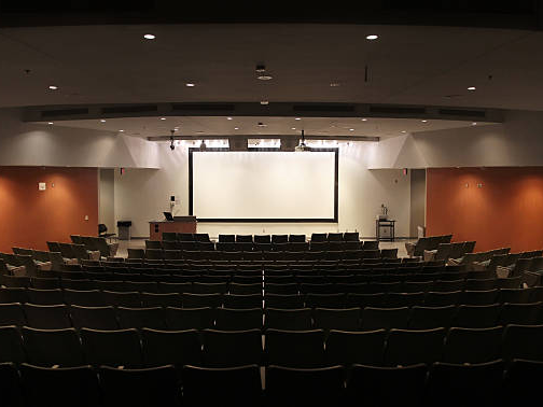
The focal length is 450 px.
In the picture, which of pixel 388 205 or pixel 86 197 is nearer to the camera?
pixel 86 197

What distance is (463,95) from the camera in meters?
8.54

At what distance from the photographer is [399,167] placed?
1667 centimetres

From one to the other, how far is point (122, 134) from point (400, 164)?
1015 cm

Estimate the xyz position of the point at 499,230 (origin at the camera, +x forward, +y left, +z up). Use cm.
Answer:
(1469, -737, -89)

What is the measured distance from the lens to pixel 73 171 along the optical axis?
1546 cm

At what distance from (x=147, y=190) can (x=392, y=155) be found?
10.5 meters

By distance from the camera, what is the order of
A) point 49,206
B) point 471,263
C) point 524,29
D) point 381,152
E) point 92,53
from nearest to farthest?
point 524,29, point 92,53, point 471,263, point 49,206, point 381,152

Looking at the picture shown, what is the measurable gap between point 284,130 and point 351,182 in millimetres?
6783

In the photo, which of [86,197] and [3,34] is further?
[86,197]

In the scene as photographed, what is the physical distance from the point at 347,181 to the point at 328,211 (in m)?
1.64

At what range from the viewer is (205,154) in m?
20.4

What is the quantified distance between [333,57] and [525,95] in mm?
4472

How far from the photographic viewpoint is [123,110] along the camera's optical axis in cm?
1141

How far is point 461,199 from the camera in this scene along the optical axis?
621 inches

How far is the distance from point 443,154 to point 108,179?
13513mm

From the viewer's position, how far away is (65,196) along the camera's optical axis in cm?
1516

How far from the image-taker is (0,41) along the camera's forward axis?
16.6 ft

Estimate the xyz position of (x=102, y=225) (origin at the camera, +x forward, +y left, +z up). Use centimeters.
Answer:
(1818, 686, -90)

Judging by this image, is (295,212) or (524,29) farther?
(295,212)

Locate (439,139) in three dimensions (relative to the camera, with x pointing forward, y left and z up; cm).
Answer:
(1483, -548, 210)

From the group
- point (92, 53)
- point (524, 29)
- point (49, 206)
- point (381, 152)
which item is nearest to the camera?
point (524, 29)

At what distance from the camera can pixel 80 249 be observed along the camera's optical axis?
11780mm
